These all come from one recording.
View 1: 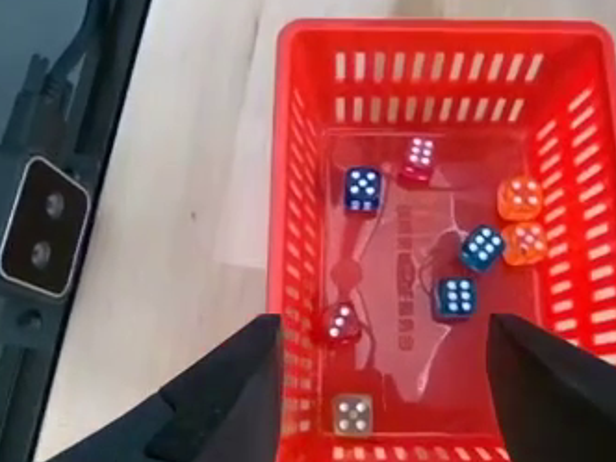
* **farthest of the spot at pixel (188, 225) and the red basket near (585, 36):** the spot at pixel (188, 225)
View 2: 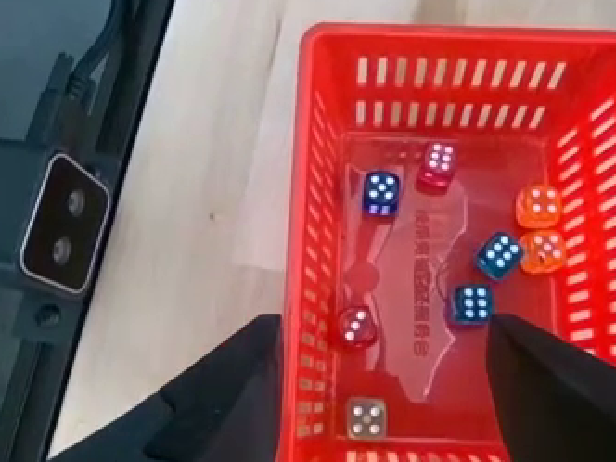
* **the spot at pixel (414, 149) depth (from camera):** 24.9 cm
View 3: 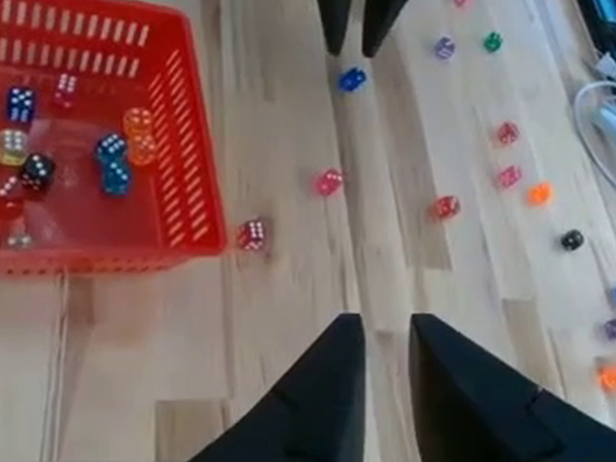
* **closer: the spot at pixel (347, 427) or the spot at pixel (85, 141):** the spot at pixel (347, 427)
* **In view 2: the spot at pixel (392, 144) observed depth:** 25.0 cm
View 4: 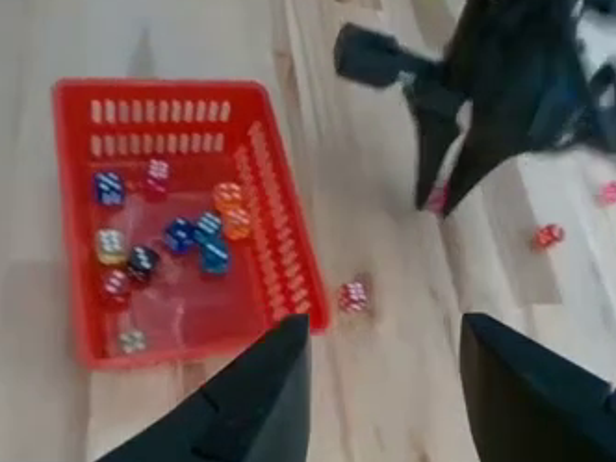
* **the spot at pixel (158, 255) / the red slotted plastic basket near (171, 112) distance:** 8.1 cm
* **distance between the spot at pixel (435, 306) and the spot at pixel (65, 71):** 27.6 cm
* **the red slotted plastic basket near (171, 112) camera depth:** 34.5 cm
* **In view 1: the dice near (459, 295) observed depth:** 22.5 cm
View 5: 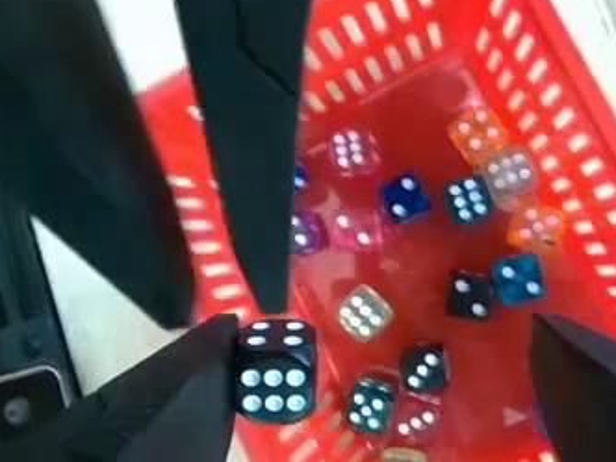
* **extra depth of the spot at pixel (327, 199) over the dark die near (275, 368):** 10.1 cm
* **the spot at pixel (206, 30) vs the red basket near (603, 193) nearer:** the spot at pixel (206, 30)
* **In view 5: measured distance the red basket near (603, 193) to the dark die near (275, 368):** 9.8 cm
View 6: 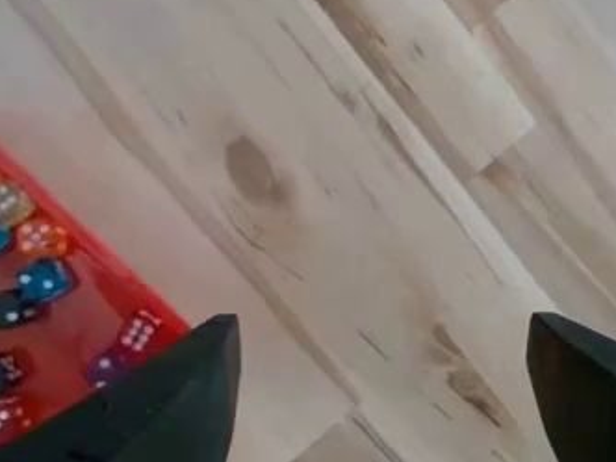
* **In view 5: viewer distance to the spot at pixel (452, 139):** 19.2 cm
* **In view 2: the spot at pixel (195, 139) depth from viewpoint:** 26.1 cm
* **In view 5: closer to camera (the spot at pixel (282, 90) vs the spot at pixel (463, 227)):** the spot at pixel (282, 90)
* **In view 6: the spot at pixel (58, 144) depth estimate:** 24.3 cm
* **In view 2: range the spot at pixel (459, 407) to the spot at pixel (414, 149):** 10.4 cm
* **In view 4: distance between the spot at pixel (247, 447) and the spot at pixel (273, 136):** 28.1 cm
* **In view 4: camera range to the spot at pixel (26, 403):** 28.8 cm
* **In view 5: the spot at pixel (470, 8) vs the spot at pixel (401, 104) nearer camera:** the spot at pixel (470, 8)
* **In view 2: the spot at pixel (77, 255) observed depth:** 22.4 cm
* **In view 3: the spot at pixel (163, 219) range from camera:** 34.6 cm
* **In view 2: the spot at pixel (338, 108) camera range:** 23.8 cm
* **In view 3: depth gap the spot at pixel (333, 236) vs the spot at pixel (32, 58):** 6.3 cm
